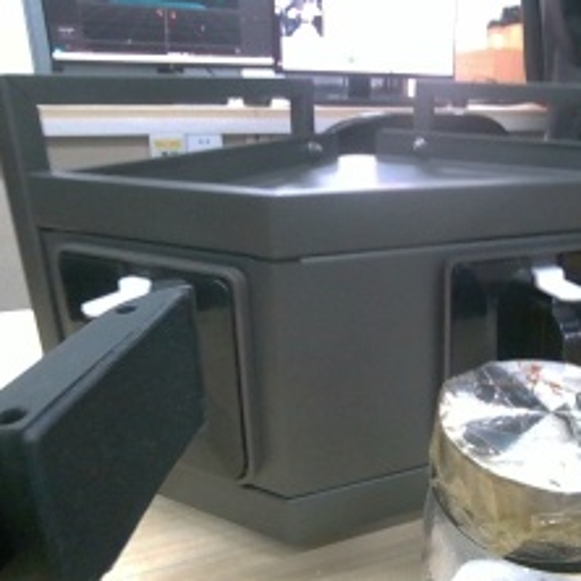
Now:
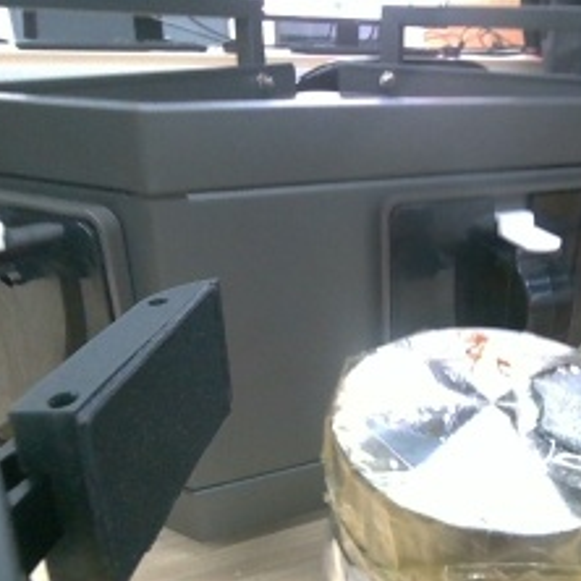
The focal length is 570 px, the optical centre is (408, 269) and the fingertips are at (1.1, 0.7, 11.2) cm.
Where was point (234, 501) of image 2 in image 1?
[317, 509]
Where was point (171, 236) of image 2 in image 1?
[288, 291]
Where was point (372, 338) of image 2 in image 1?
[436, 369]
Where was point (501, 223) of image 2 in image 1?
[538, 278]
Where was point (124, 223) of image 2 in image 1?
[250, 280]
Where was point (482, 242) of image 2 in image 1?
[522, 292]
